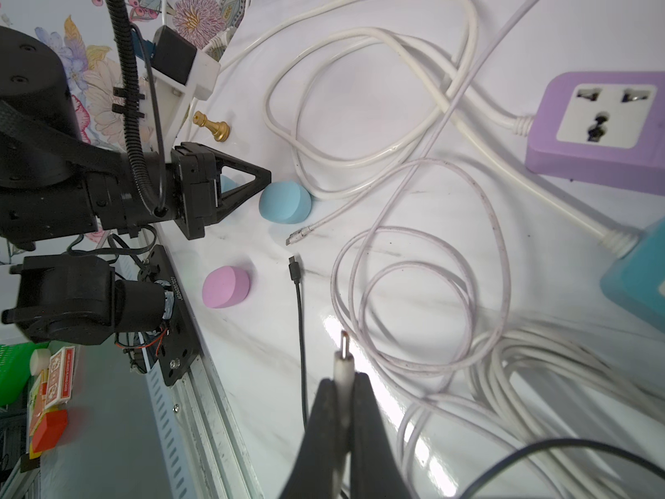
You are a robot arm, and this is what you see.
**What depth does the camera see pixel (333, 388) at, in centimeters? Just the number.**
8.7

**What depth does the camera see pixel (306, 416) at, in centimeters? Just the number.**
25.1

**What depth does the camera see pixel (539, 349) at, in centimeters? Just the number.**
16.5

